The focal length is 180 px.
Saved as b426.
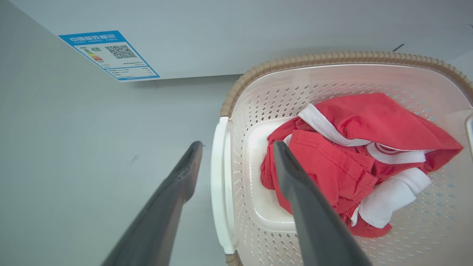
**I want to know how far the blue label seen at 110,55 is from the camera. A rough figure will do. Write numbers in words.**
Twenty-six centimetres

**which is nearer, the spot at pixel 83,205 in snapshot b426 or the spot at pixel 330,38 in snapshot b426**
The spot at pixel 330,38 in snapshot b426

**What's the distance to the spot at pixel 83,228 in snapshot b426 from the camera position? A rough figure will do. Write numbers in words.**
Thirty centimetres

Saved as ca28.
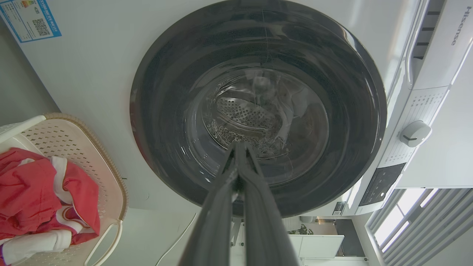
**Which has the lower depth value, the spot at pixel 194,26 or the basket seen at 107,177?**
The spot at pixel 194,26

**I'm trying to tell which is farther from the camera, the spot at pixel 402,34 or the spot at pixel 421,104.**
The spot at pixel 421,104

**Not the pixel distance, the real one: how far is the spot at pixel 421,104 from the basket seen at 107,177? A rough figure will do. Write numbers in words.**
Sixty-eight centimetres

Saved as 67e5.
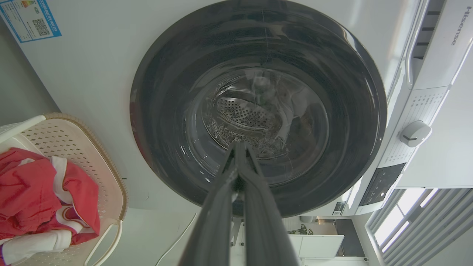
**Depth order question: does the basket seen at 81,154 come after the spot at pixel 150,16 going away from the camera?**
Yes

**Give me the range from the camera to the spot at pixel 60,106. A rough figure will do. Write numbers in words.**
Thirty-eight centimetres

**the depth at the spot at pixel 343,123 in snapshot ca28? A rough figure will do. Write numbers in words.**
Thirty-two centimetres

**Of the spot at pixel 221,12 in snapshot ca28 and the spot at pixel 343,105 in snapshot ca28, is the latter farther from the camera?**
Yes

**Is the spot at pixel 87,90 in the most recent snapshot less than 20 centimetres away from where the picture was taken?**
No

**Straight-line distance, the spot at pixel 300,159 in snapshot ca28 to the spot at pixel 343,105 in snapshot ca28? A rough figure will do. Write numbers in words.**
Fifteen centimetres

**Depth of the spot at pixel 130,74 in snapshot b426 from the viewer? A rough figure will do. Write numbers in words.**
Thirty-one centimetres

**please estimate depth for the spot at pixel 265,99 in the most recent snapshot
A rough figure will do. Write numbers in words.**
Thirty-six centimetres

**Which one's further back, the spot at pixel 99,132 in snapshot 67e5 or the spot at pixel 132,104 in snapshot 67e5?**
The spot at pixel 99,132 in snapshot 67e5

